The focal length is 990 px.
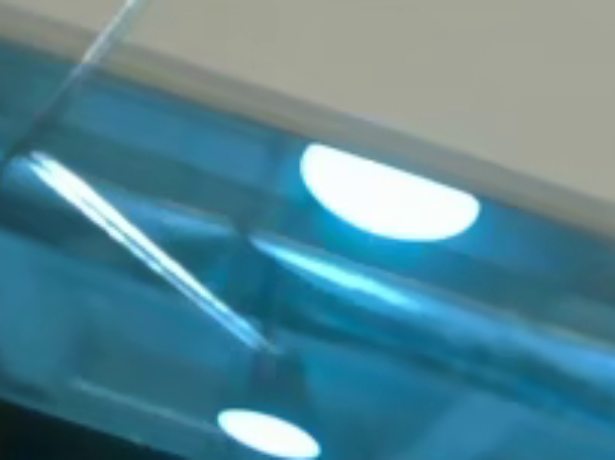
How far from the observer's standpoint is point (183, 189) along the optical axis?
201.5 cm

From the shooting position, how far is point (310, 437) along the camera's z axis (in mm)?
2189

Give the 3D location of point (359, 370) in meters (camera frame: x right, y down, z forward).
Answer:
(0.110, 0.300, 2.104)

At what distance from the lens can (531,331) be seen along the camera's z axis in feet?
6.65

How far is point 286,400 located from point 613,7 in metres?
1.19

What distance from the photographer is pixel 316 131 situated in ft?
4.23

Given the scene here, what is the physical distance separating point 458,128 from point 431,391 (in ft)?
3.16

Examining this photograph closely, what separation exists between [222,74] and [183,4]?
0.344 ft

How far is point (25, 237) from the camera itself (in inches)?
83.29

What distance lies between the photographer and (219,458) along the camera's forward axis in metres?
2.22

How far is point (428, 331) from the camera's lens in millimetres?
2048

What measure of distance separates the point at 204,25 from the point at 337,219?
2.546ft

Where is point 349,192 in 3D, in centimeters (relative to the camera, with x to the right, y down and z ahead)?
(7.9, -7.1, 183.8)

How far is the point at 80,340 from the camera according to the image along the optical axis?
2.15 m

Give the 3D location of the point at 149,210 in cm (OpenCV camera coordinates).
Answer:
(-32.4, -4.1, 203.0)

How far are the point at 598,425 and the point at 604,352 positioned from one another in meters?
0.18

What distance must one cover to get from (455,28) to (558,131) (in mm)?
190

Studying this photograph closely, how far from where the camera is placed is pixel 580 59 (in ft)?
4.19
